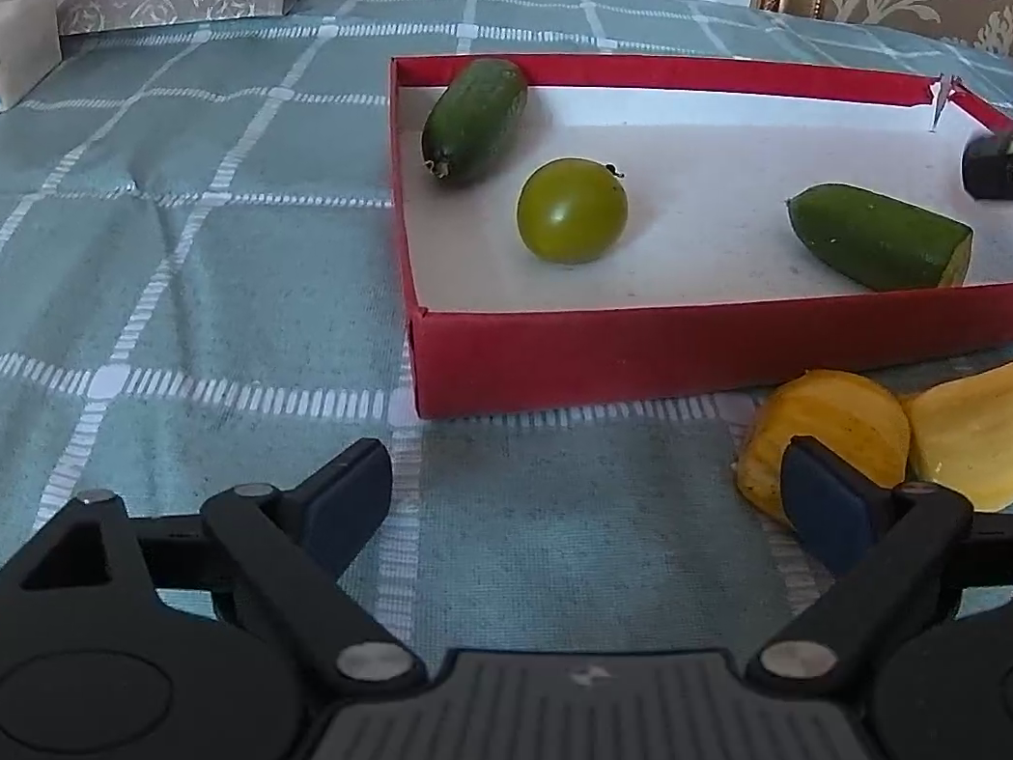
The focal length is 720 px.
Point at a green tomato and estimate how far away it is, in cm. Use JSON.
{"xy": [572, 211], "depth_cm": 22.3}
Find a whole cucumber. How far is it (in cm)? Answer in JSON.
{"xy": [469, 123], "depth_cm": 26.7}
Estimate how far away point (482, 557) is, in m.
0.150
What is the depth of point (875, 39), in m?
0.603
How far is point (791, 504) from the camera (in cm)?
12.7
